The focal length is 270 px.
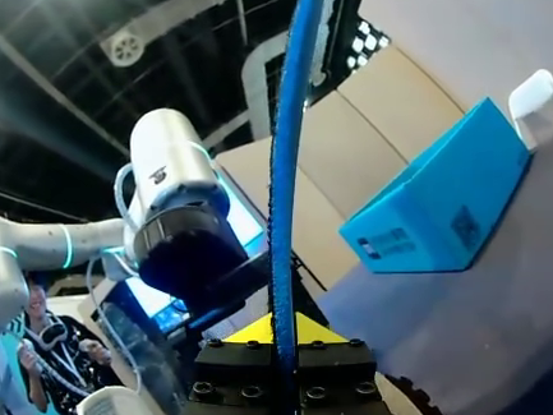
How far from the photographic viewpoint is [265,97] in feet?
17.97

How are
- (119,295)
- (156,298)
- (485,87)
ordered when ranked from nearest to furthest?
(485,87) → (156,298) → (119,295)

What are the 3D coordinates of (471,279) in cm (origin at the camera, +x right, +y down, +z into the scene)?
(23.1, 8.3, 24.9)

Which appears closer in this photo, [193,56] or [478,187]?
[478,187]

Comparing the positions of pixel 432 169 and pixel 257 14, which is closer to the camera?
pixel 432 169

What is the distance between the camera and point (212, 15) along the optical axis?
341.0 cm

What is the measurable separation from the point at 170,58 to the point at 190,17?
29.97 inches

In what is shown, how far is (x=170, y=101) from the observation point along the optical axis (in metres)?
4.35

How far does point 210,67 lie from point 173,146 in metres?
4.81

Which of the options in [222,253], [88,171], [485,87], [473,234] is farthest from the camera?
[88,171]

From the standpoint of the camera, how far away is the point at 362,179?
2308mm

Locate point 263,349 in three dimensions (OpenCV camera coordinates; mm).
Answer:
(-5, 47, 80)

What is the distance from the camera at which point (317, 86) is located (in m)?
5.69

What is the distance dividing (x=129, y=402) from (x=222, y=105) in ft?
18.29

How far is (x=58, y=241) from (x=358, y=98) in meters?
2.58

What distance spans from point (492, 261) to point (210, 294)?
31.0 cm

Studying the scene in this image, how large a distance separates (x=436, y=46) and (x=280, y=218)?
1.89 meters

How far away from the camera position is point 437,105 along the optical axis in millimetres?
2110

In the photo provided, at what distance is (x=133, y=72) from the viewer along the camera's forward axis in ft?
11.17

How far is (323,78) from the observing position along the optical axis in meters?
5.53

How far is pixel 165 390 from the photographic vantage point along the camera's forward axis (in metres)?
1.84

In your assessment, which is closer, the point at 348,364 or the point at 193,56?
the point at 348,364

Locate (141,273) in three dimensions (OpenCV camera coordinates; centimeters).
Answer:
(-9.3, 4.5, 16.4)
